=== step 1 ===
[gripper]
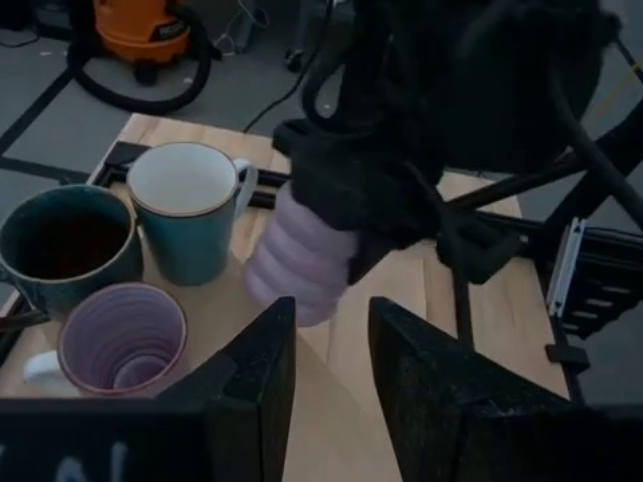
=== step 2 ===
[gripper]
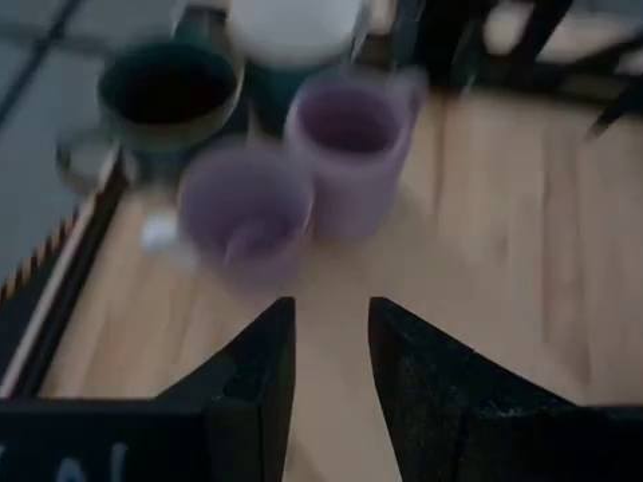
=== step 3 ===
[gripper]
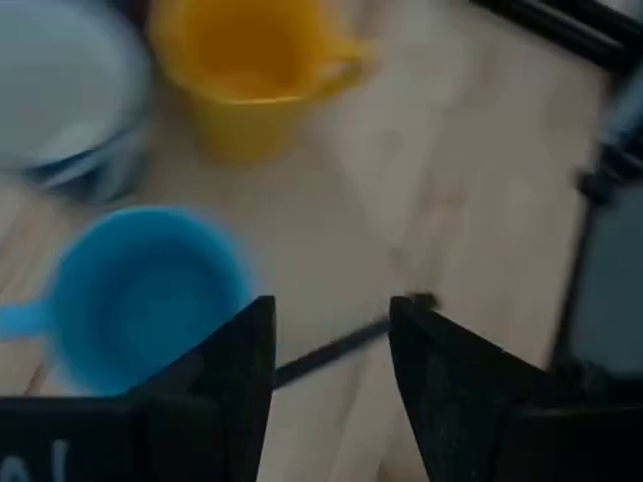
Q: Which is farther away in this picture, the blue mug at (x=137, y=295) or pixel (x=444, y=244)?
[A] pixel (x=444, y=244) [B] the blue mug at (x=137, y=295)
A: [A]
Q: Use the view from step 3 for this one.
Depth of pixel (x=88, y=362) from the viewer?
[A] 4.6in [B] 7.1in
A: [B]
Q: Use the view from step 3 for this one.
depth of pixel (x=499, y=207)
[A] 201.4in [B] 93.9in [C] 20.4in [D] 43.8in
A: [C]
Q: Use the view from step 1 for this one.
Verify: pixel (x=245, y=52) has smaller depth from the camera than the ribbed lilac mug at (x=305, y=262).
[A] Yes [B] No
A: [B]
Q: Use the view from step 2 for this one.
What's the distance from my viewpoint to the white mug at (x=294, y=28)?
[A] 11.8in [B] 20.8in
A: [A]
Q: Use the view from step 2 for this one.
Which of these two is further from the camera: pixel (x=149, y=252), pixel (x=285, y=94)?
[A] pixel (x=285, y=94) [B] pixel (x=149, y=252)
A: [B]
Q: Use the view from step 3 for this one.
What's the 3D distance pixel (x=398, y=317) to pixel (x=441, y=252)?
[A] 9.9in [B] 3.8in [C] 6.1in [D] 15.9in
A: [D]
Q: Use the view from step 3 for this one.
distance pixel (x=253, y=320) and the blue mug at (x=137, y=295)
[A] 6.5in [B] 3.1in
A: [A]
